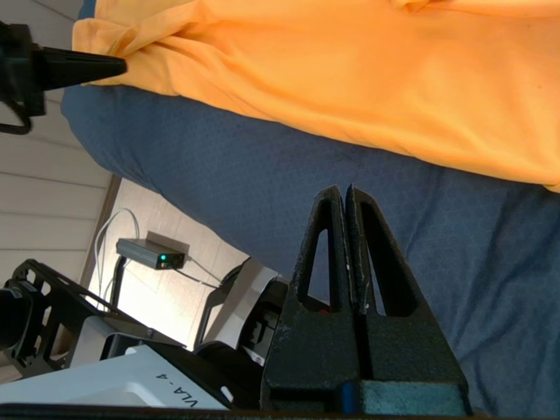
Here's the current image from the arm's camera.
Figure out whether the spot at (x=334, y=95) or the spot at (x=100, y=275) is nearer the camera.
The spot at (x=334, y=95)

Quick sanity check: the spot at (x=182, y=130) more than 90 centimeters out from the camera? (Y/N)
N

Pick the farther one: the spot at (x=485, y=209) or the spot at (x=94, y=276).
The spot at (x=94, y=276)

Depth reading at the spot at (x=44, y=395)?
About 32.8 centimeters

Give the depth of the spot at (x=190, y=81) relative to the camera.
About 37.4 centimeters

